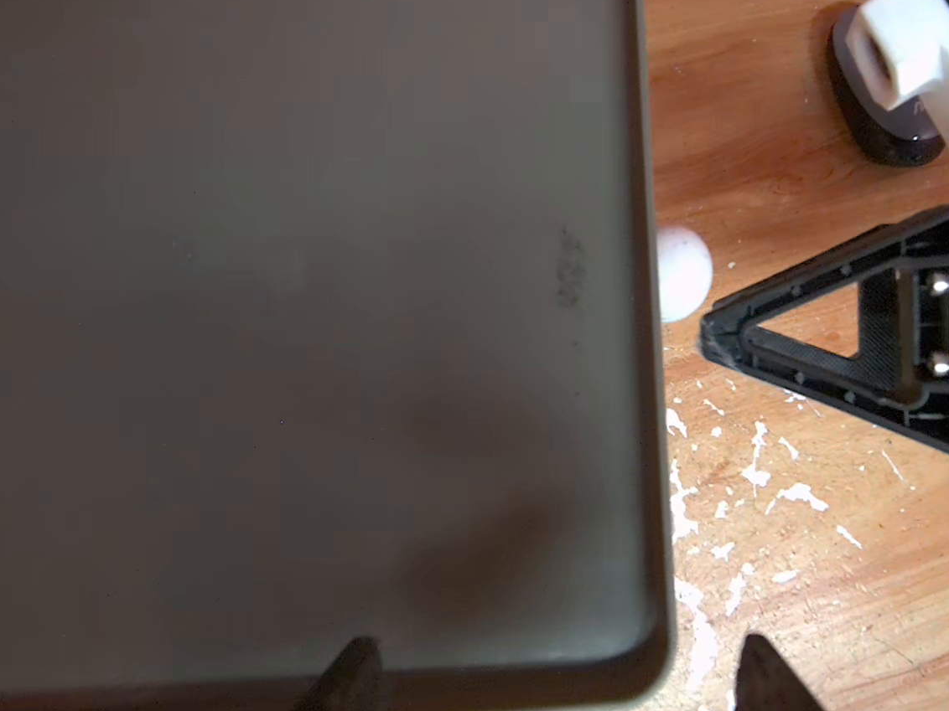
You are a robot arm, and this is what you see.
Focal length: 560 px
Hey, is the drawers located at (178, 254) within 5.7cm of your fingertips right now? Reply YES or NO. NO
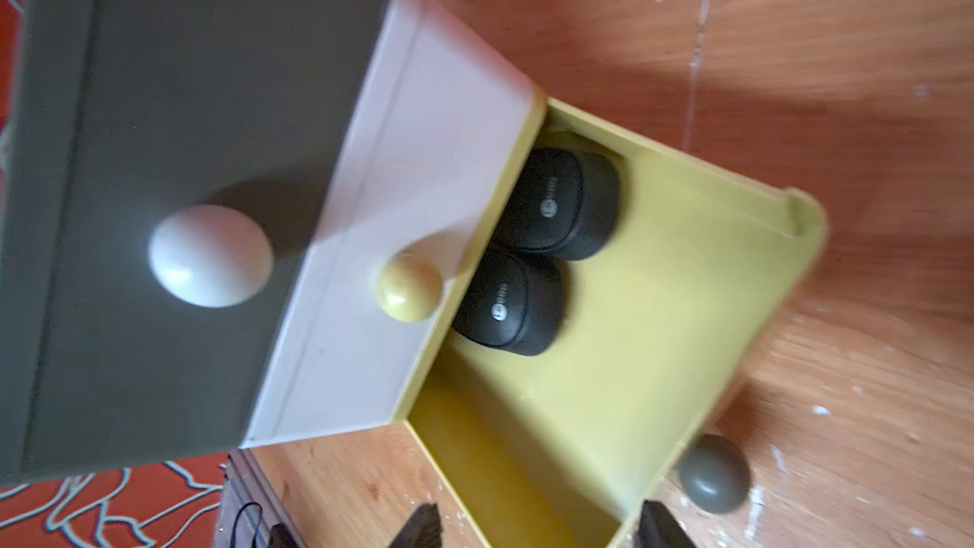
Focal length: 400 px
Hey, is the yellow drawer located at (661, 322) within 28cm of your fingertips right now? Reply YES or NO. YES
